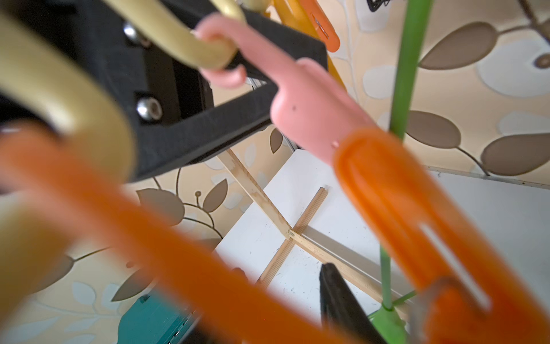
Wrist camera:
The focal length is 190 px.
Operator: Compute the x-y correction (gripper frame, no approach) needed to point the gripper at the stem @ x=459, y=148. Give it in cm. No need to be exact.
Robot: Move 30 centimeters to the right and 3 centimeters down.
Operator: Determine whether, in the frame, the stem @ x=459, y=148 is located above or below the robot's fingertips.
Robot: The stem @ x=459, y=148 appears above the robot's fingertips in the frame.
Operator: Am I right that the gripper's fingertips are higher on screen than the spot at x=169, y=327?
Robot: Yes.
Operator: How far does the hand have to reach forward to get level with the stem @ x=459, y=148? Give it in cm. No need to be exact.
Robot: 25 centimeters in the pointing direction.
